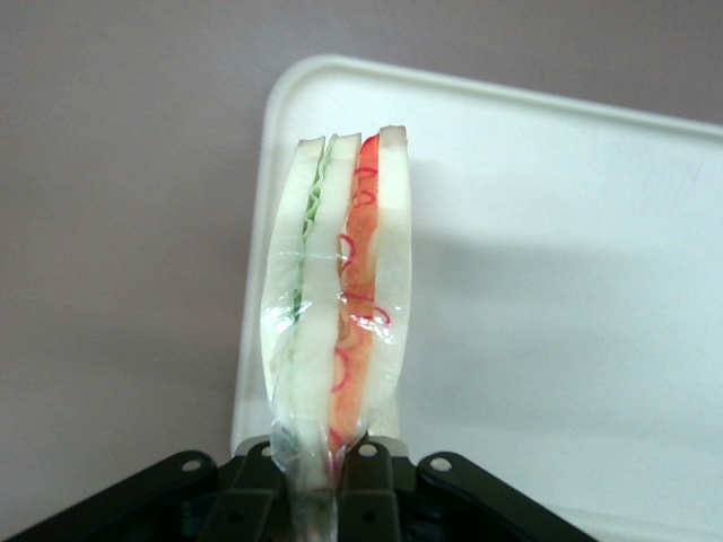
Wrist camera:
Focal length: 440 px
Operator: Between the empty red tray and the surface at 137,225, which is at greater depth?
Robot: I can't spot any empty red tray.
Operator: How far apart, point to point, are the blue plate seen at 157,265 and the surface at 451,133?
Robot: I can't find the blue plate in this picture.
